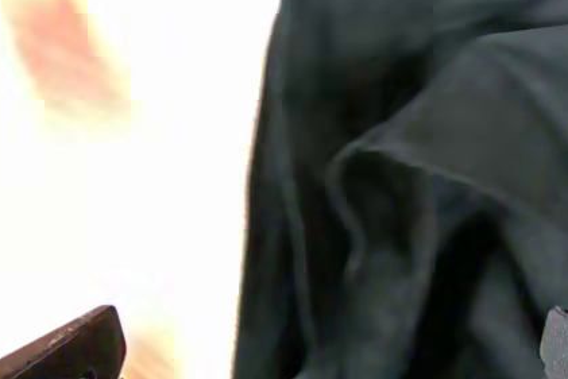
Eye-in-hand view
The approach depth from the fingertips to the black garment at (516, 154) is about 4.2 in.
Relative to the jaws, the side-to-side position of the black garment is 3.0 in right.
